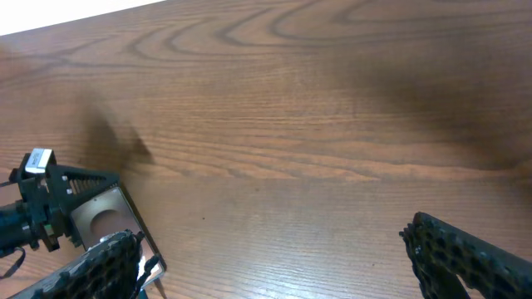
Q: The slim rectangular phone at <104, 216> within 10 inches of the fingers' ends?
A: Nope.
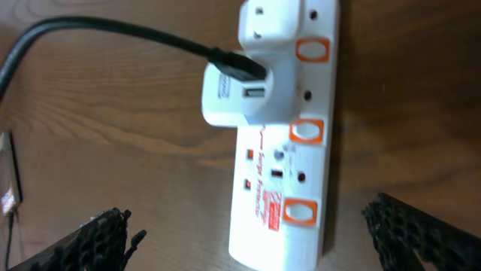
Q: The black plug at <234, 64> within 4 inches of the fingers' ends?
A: Yep.
